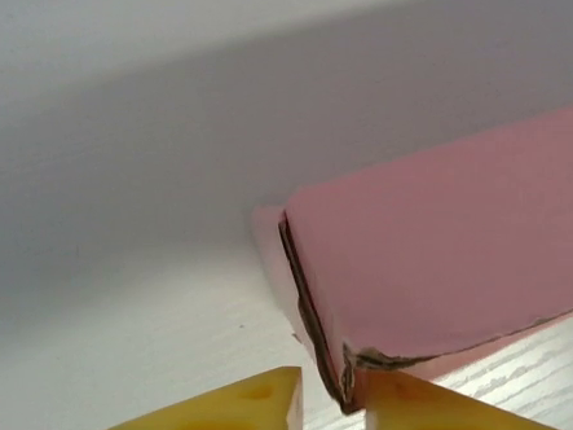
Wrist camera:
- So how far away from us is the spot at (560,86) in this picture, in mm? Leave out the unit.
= 210
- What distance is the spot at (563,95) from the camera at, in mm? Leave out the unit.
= 210
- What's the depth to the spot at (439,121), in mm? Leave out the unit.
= 205
